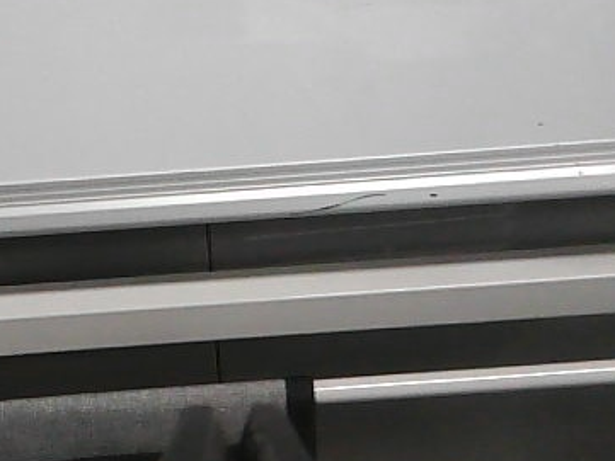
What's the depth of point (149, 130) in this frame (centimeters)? about 27.0 centimeters
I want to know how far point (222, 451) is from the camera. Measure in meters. about 0.096 meters
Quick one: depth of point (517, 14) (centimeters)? about 26.1 centimeters
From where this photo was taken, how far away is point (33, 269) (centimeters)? about 30.6 centimeters
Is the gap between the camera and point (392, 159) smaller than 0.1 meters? no
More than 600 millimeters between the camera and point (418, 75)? no
